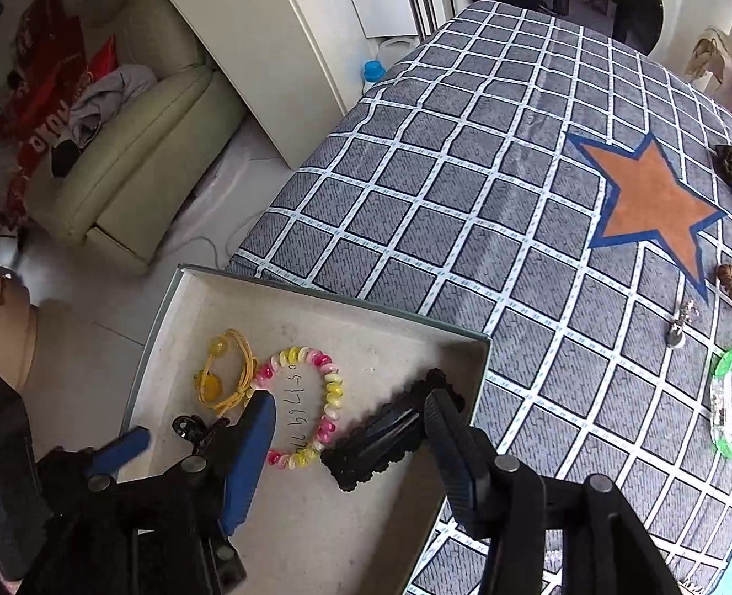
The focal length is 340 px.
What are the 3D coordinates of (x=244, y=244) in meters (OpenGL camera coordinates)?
(-0.095, 0.042, -0.254)

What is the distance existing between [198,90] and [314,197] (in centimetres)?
86.0

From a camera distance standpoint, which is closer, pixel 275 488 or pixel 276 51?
pixel 275 488

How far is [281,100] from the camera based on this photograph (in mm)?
744

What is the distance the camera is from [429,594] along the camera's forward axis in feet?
0.447

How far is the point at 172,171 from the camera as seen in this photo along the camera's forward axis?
836 millimetres

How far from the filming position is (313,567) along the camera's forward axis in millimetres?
153

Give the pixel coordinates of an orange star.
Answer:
(650,201)

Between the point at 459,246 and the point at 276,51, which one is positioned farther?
the point at 276,51

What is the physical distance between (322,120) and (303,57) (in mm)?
209

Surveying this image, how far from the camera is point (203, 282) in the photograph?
0.782 feet

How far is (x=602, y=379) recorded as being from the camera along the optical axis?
0.156m

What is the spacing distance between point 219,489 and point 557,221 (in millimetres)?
229

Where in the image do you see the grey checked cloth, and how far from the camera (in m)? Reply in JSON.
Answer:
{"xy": [468, 184], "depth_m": 0.223}

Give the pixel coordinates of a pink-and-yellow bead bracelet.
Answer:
[302,405]

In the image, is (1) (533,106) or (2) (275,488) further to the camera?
(1) (533,106)

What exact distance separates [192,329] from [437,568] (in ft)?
0.774

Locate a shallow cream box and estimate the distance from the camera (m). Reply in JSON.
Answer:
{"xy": [314, 531], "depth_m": 0.162}

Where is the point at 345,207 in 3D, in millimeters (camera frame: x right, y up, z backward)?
(-15, 66, -242)

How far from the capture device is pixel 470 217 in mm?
213

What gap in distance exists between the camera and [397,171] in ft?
0.793

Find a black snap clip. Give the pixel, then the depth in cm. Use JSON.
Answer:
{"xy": [390, 435], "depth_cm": 17.0}

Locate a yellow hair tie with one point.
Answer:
[225, 377]
